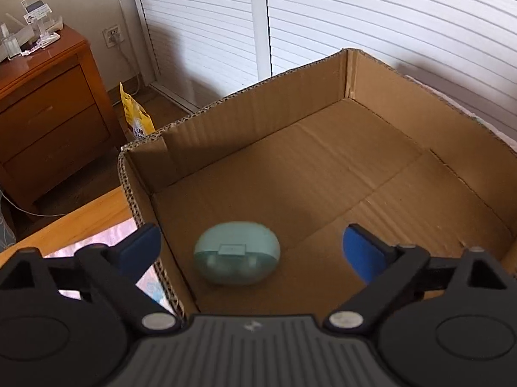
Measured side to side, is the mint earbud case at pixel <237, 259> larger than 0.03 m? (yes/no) yes
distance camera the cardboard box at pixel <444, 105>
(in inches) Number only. 9
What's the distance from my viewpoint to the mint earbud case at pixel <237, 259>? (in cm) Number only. 20
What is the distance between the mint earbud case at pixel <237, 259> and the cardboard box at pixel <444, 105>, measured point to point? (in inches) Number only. 8
